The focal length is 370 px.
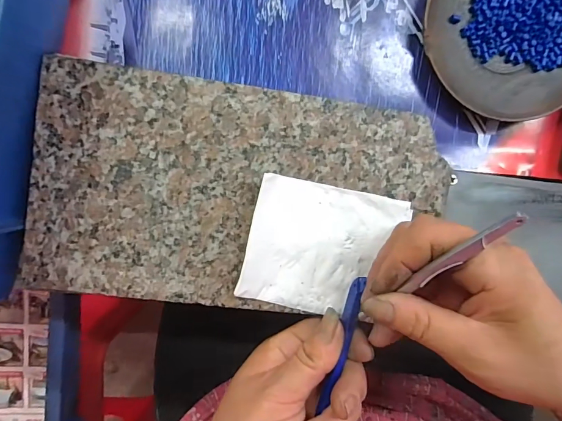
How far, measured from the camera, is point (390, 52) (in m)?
0.238

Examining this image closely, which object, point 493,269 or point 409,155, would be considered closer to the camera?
point 493,269

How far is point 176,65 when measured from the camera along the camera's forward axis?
236mm

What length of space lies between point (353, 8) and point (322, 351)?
214 mm

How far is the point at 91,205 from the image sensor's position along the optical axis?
0.218m

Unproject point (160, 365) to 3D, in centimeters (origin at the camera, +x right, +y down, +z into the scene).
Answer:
(-13.5, 17.4, 41.9)

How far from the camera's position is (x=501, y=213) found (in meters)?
0.236

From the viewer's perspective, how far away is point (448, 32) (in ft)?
0.756

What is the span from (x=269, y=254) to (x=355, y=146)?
83 millimetres

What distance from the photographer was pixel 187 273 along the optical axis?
222mm

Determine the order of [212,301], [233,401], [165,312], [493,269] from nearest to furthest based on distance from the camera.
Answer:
[493,269], [233,401], [212,301], [165,312]

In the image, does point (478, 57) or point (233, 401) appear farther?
point (478, 57)

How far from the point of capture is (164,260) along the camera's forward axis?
0.220 m

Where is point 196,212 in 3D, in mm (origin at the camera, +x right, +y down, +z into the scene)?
(-50, 1, 219)

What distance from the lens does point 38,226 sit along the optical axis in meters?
0.217

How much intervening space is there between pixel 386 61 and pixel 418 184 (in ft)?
0.281

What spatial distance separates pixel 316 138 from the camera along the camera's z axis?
21.7 cm

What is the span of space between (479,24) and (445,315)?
186 millimetres

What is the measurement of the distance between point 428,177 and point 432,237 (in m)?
0.066

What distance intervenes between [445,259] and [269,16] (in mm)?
182

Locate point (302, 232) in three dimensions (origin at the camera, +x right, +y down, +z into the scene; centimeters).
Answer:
(1.3, 1.3, 21.8)

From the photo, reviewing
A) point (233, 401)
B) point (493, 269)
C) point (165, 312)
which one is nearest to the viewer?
point (493, 269)

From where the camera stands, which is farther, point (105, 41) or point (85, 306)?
point (85, 306)
